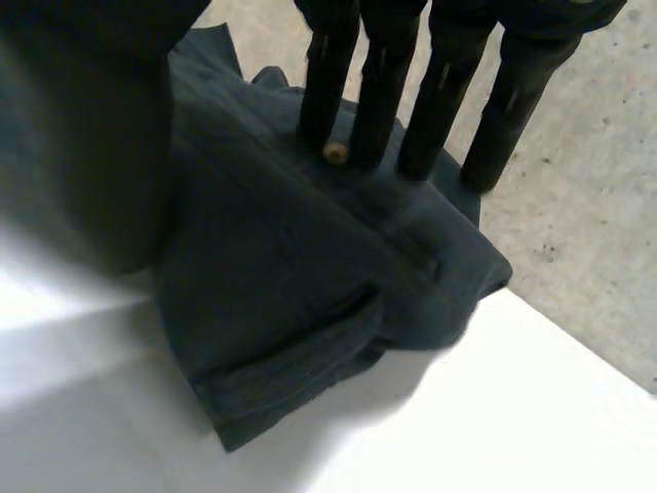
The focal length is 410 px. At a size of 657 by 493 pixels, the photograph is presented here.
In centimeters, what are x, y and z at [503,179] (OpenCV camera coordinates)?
(24.7, -8.8, 55.7)

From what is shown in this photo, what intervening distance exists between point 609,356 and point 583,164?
0.248m

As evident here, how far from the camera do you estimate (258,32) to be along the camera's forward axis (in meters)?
0.725

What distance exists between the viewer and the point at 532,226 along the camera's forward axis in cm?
54.5

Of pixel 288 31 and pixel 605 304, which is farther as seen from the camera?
pixel 288 31

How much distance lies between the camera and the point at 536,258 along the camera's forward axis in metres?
0.545

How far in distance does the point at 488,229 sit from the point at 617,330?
0.201 m

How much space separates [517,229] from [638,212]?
136mm

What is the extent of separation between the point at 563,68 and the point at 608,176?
0.150 m

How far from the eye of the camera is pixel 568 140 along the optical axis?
1.700ft

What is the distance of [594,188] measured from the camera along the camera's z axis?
0.509 meters

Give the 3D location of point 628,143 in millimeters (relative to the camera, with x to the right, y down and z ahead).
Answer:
(372, -122, 490)

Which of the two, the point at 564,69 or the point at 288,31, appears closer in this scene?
the point at 564,69

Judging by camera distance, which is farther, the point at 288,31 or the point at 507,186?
the point at 288,31

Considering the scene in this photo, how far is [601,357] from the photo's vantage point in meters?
0.518

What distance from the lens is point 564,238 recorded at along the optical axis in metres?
0.528

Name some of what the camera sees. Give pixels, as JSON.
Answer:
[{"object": "small button", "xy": [334, 152]}]

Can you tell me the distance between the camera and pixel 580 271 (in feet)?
1.714
